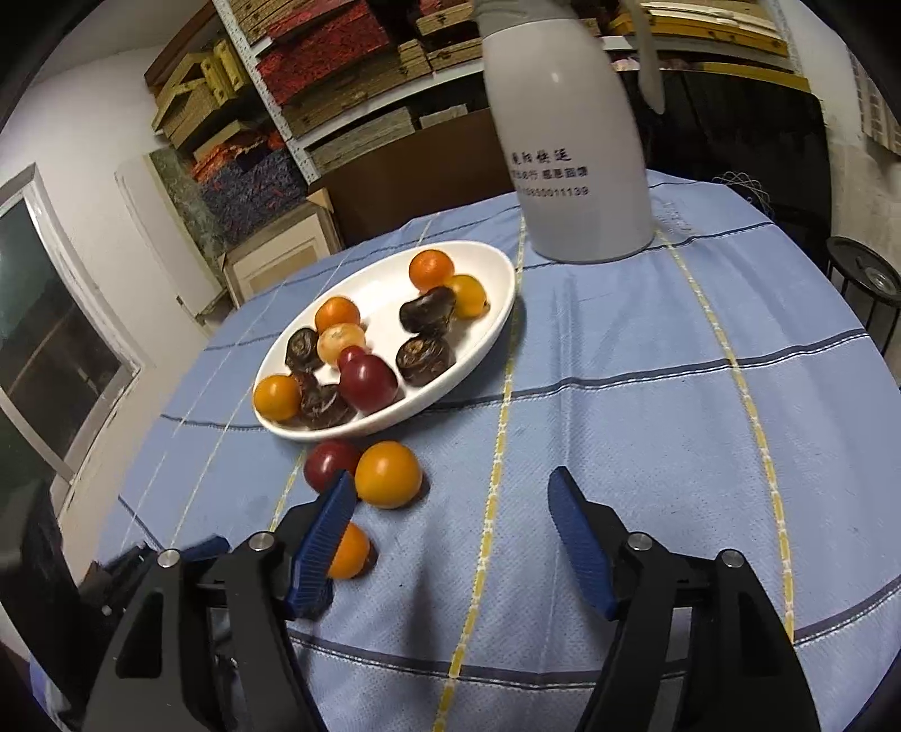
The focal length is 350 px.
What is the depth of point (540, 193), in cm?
27.3
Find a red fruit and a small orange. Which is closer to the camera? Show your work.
Red fruit: pixel (333, 456), depth ~ 19.3 cm
Small orange: pixel (429, 268), depth ~ 31.4 cm
Depths: 19.3 < 31.4
Answer: red fruit
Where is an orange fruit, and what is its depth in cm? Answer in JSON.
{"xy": [276, 394], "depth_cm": 23.4}
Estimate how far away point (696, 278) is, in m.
0.227
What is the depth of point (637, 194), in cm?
25.0
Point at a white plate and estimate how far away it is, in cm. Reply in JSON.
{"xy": [380, 288], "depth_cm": 37.9}
